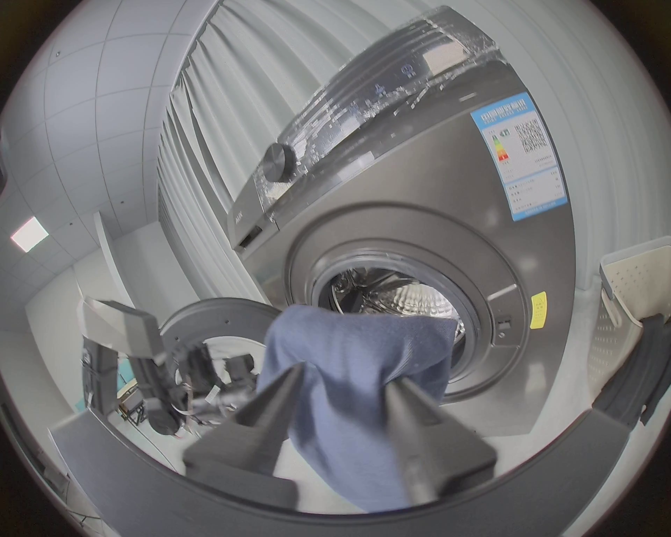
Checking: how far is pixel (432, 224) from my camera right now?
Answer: Approx. 18.5 cm.
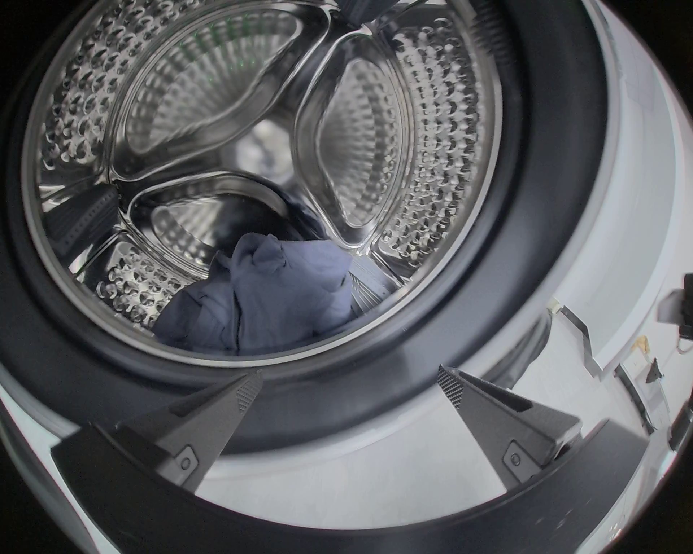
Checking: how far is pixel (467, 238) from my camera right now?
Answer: Approx. 12.9 cm.
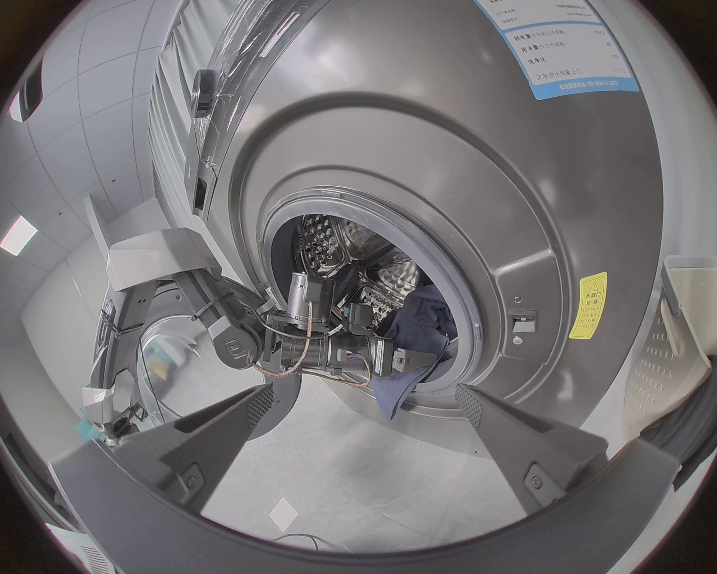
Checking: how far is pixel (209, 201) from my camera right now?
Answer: Approx. 27.2 cm.
